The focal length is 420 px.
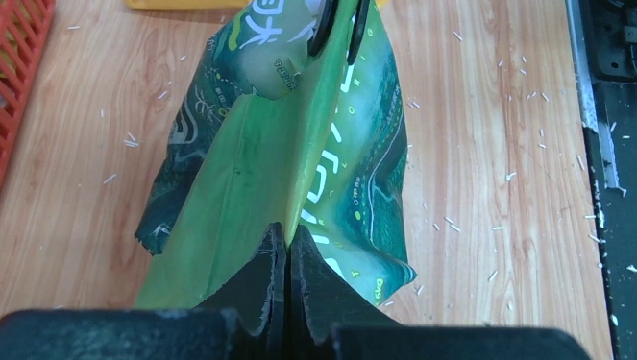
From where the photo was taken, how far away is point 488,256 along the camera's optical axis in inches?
12.72

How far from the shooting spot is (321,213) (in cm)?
16.9

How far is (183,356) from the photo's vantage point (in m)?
0.030

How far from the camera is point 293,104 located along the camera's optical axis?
0.556ft

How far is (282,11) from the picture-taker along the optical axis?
19.7 centimetres

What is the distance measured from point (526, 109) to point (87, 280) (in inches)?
14.95

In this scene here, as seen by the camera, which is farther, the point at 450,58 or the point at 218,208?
the point at 450,58

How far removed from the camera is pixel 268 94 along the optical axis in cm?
18.6

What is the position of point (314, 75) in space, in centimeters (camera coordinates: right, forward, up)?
(-0.2, 15.7, 3.9)

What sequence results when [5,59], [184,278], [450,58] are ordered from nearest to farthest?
[184,278] < [5,59] < [450,58]

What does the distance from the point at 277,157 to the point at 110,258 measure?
7.86 inches

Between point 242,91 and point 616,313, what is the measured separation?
31.6cm

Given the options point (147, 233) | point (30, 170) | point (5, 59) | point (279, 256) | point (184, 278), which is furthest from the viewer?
point (30, 170)

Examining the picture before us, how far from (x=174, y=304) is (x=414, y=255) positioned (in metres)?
0.205

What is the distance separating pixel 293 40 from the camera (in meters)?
0.186

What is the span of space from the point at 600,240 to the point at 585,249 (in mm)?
16

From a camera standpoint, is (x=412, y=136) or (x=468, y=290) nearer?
(x=468, y=290)

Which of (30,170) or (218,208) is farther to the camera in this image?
(30,170)

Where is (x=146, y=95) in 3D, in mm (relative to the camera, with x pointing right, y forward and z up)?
(-144, 337, 70)

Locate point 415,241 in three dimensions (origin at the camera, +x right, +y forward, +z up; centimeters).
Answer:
(7.3, 32.1, -4.7)

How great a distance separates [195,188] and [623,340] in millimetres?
325

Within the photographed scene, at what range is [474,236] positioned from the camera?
1.073 ft

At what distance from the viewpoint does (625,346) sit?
310mm
